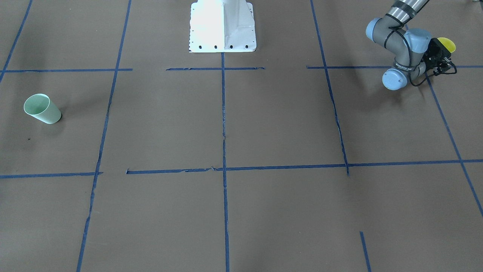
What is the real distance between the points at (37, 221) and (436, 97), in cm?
140.1
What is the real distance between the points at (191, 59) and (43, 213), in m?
0.694
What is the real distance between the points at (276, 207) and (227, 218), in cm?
15.1
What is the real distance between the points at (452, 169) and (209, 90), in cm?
87.4
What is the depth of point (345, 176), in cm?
84.5
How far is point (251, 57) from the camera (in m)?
1.021
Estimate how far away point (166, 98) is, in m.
0.931
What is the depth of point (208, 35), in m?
1.033
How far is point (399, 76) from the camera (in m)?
0.867
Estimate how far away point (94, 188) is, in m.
0.791
